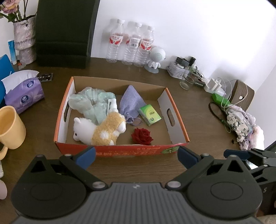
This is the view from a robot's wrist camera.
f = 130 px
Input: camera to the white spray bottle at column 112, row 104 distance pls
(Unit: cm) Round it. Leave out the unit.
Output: 37
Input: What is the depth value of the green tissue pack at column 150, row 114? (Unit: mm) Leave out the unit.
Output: 417
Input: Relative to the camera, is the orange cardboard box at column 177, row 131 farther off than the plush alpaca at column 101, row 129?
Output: Yes
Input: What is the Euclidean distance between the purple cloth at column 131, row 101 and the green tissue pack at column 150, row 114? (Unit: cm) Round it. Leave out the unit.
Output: 7
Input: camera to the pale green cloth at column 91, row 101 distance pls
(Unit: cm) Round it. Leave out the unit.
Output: 36
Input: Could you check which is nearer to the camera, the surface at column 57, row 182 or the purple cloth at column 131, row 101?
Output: surface at column 57, row 182
